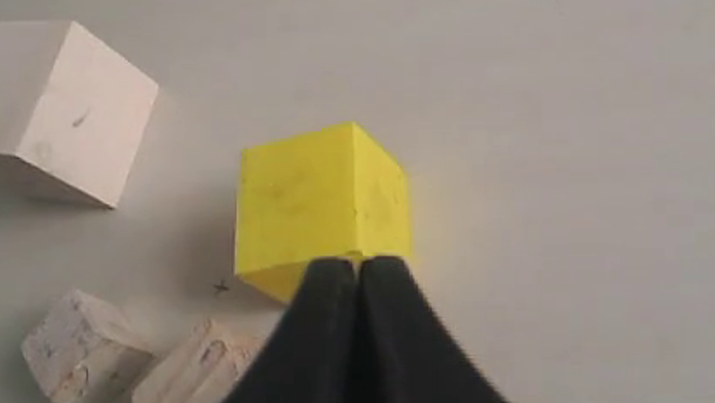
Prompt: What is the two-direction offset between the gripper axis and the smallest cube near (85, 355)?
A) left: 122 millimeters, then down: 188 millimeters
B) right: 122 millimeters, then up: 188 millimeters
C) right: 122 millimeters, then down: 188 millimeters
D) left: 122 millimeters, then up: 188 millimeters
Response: A

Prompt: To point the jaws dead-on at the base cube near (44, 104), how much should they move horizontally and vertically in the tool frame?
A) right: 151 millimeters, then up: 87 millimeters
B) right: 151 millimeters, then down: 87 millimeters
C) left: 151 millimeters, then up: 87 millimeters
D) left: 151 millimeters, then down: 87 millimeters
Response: D

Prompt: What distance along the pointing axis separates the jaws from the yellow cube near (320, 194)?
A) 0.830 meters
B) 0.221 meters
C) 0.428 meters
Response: B

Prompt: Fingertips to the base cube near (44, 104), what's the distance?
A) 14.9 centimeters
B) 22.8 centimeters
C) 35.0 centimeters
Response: C

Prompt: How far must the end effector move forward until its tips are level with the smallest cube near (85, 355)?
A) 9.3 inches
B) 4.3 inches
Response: A

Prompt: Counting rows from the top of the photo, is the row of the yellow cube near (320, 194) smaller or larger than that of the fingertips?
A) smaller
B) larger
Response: A

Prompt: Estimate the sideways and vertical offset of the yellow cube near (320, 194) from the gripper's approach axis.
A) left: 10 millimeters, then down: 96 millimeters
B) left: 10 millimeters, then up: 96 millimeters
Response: A

